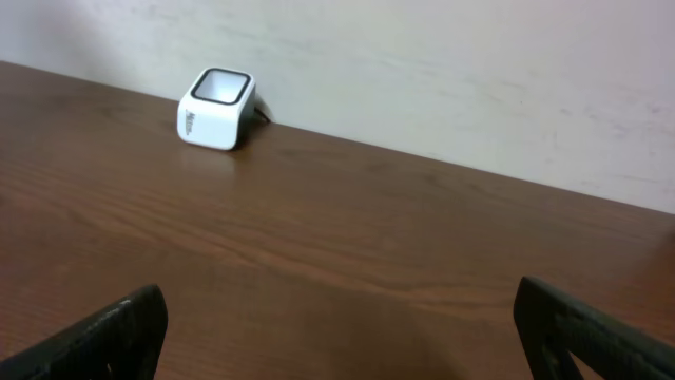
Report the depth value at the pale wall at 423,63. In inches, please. 21 in
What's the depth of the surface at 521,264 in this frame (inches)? 16 in
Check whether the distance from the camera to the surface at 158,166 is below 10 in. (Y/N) N
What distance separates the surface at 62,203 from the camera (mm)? 350 mm
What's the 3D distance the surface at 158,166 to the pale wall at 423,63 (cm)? 42 cm
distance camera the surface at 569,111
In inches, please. 22 in
